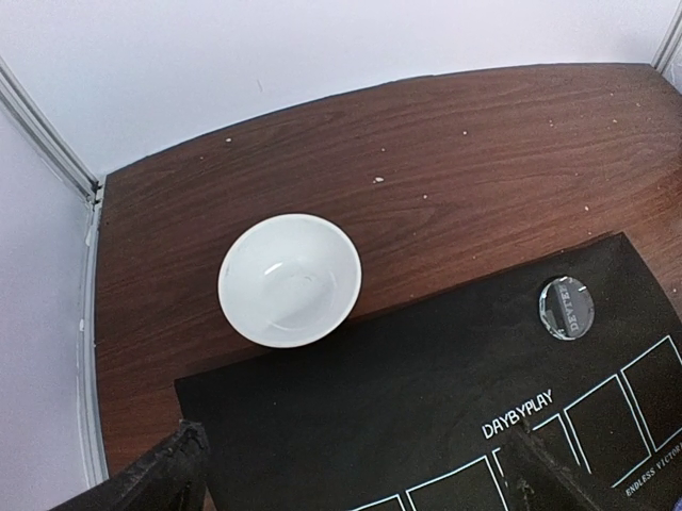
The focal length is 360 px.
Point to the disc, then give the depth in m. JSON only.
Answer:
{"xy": [565, 307], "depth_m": 0.299}

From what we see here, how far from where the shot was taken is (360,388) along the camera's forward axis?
0.284m

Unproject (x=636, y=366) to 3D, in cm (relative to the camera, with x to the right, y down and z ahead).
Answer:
(28.2, 10.0, 26.7)

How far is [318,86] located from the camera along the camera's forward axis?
454 millimetres

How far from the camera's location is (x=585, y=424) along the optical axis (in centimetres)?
25.1

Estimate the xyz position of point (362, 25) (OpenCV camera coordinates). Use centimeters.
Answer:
(1.5, -31.2, 39.3)

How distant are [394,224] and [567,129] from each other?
0.308 metres

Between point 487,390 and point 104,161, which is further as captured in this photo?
point 104,161

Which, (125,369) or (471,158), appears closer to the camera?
(125,369)

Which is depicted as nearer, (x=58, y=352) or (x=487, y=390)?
(x=487, y=390)

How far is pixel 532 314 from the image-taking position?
11.88 inches

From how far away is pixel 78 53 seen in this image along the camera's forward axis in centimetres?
29.0

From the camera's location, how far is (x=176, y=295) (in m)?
0.340

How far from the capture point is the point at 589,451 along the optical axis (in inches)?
9.44

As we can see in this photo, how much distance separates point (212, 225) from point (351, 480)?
294 millimetres

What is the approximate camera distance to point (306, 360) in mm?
297

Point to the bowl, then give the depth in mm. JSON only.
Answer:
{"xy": [289, 279], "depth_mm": 323}

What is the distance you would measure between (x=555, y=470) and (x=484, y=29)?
0.561 metres

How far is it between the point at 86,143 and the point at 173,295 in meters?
0.289
